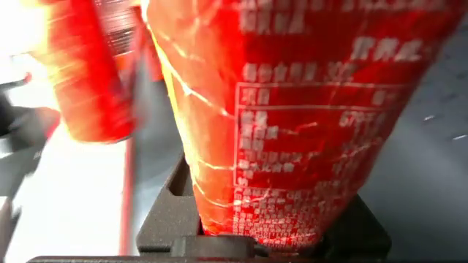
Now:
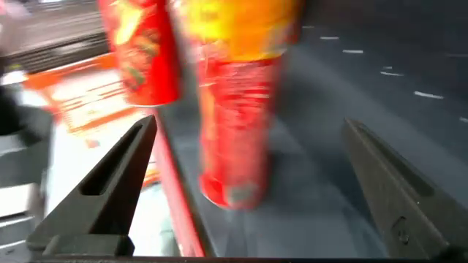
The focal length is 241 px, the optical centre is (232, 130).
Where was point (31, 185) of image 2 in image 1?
[6, 198]
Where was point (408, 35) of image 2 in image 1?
out of view
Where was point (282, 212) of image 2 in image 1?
out of view
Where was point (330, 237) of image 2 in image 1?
out of view
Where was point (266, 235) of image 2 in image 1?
out of view
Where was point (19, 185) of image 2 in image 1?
out of view
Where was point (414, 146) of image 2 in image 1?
out of view
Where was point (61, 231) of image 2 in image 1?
on the gripper
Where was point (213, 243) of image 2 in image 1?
out of view
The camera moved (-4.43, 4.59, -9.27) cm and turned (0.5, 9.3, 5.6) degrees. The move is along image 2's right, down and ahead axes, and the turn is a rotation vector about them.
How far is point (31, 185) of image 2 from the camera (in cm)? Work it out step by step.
In image 1: (6, 198)
Lens distortion: small
Corrected for the turn = (6, 198) rotated by (-0.5, -9.3, -5.6) degrees = (-72, 242)
Disparity in x = -72 - 31 = -103 px
Pixels from centre = -72 - 232 = -304 px
Depth = (focal length * move right - pixels from centre * move ahead) / disparity = (241 * (-4.43) - (-304) * (-9.27)) / (-103) = (-1067.63 - 2818.08) / (-103) = -3885.71 / (-103) = 37.7 cm
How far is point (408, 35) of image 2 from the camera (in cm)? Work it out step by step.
In image 1: out of view, so can't triangulate
Estimated depth ≈ 27.9 cm
